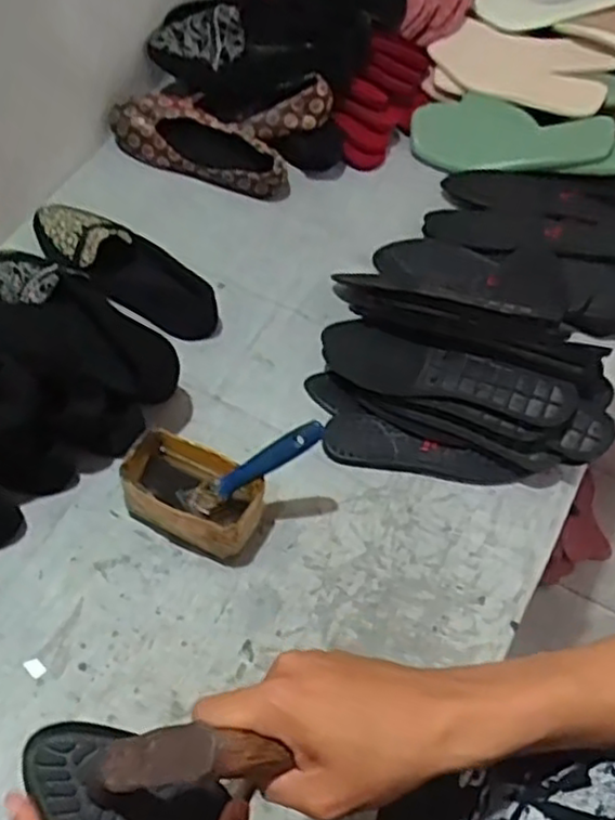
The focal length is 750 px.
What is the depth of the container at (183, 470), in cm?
68.4
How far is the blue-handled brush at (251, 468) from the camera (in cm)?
65.1
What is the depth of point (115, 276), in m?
0.801
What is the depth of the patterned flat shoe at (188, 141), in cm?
92.2
